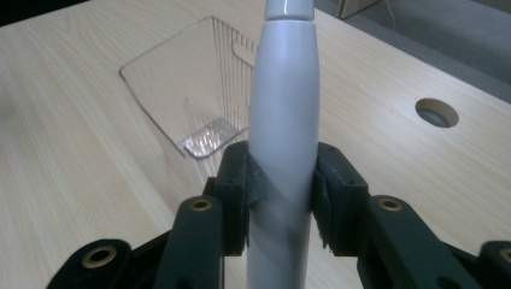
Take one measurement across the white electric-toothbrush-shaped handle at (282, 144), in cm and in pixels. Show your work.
Physical span ≈ 2.4 cm
Opposite edges: (248, 143), (316, 145)
Apparent span = √((316 − 248)² + (145 − 143)²) = 68 px
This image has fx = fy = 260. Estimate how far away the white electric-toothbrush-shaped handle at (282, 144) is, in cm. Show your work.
Distance from the camera = focal length × physical span / apparent span = 260 × 2.4 / 68 = 9.2 cm
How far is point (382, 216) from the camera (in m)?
0.065
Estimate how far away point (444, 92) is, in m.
0.348
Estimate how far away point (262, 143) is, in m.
0.089
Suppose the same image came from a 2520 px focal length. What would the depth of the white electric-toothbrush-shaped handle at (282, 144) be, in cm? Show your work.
Distance from the camera = focal length × physical span / apparent span = 2520 × 2.4 / 68 = 88.9 cm
